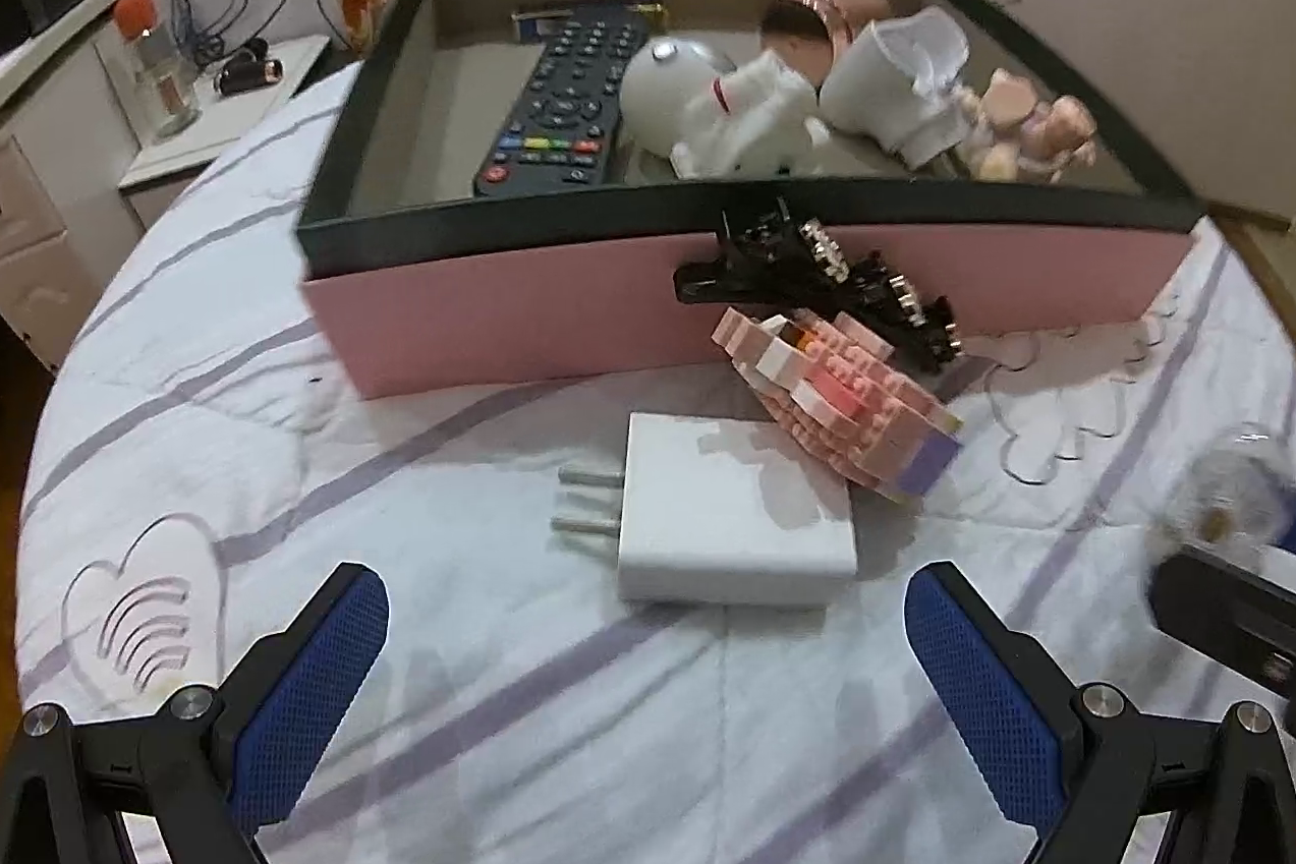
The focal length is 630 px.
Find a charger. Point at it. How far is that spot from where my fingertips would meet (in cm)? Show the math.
Where the fingertips would meet: at (638, 551), depth ≈ 13.1 cm
Charger: at (732, 515), depth ≈ 12.6 cm
Forward = object depth − fingertip depth = 12.6 − 13.1 = -0.5 cm
Right of the fingertips ≈ 1.9 cm
Down from the fingertips ≈ -0.8 cm
Total distance = √(forward² + right² + down²) = √((-0.5)² + 1.9² + (-0.8)²) = 2.1 cm
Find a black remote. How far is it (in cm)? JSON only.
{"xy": [556, 142], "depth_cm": 20.2}
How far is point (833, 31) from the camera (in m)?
0.22
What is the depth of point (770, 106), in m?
0.17
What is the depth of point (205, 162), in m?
0.71
